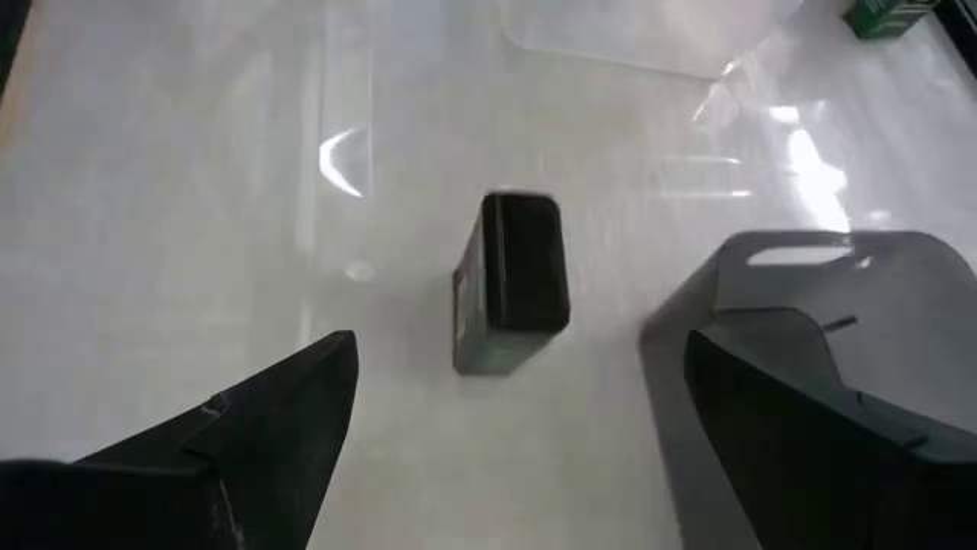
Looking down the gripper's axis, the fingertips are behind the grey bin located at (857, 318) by fifteen centimetres.
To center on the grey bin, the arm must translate right.
